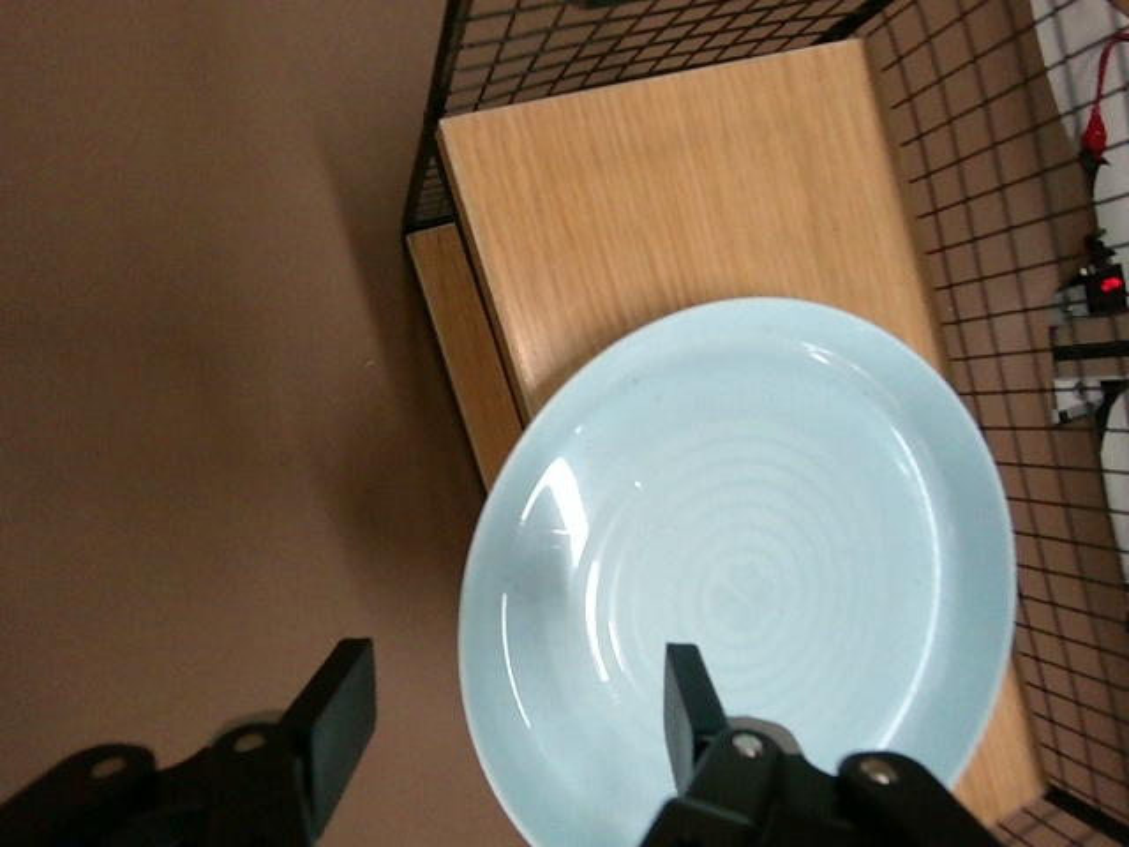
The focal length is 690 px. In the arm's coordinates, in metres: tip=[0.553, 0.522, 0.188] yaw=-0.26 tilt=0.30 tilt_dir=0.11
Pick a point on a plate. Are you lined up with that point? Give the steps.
Plate: pixel (759, 484)
Where the gripper would land: (504, 644)
Offset right in the picture: about 0.083 m
Offset up in the picture: about 0.041 m
Picture right, in the arm's axes = (cos(yaw), sin(yaw)) = (cos(-0.26), sin(-0.26)) = (0.966, -0.257)
Picture up, in the arm's axes = (-sin(yaw), cos(yaw)) = (0.257, 0.966)
Move = offset right * picture right + offset up * picture up = 0.083 * (0.966, -0.257) + 0.041 * (0.257, 0.966) = (0.091, 0.018) m
New position = tip + move = (0.553, 0.522) + (0.091, 0.018) = (0.644, 0.540) m
Distance to move = sqrt(0.091^2 + 0.018^2) = 0.093 m
Lined up (within 0.02 m)? 0.093 >= 0.02, so no
